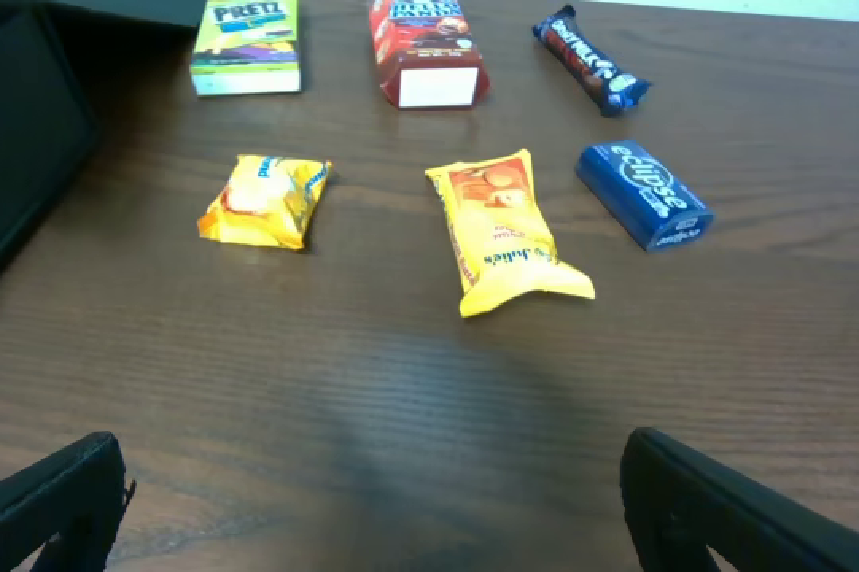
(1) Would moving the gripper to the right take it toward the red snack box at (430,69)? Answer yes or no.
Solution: yes
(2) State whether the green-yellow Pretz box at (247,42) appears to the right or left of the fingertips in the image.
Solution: left
